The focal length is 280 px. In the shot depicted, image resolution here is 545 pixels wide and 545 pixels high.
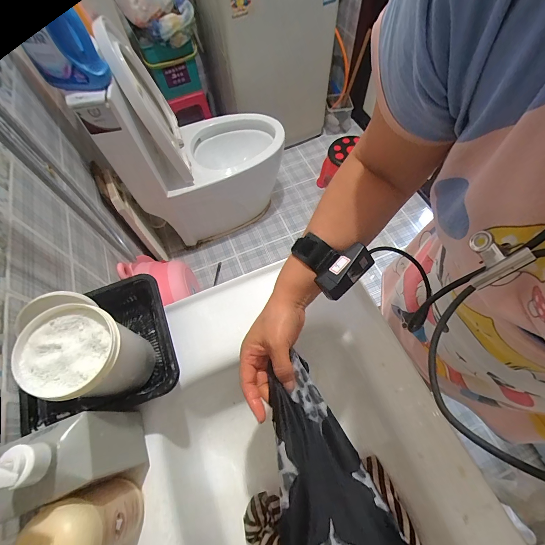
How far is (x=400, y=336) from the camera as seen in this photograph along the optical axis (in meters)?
0.681

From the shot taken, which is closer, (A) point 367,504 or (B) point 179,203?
(A) point 367,504

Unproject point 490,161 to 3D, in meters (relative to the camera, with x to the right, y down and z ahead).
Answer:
(0.152, -0.078, 0.194)

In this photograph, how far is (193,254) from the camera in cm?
140.1

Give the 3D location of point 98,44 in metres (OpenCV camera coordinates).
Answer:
(-0.490, -0.643, 0.787)

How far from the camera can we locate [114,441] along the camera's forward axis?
0.306 m

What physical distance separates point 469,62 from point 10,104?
82.4cm

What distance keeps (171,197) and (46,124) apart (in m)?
0.422

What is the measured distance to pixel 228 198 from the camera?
49.03 inches

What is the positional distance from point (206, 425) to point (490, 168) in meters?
0.509

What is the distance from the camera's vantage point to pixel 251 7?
39.16 inches

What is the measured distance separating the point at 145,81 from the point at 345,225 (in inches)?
41.65

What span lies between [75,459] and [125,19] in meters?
1.671

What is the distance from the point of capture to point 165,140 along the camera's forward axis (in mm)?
956

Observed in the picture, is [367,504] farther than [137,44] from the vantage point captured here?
No

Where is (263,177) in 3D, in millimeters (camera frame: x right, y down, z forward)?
(-43, -432, 1266)

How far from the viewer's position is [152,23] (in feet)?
3.850

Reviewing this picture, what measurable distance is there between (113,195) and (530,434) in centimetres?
122.1

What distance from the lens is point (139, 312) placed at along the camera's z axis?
449mm

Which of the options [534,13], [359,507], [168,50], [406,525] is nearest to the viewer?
[534,13]

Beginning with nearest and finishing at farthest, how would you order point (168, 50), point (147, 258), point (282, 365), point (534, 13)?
point (534, 13) → point (282, 365) → point (147, 258) → point (168, 50)

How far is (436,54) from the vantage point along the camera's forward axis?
0.182 metres

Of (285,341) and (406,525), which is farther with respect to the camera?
(406,525)
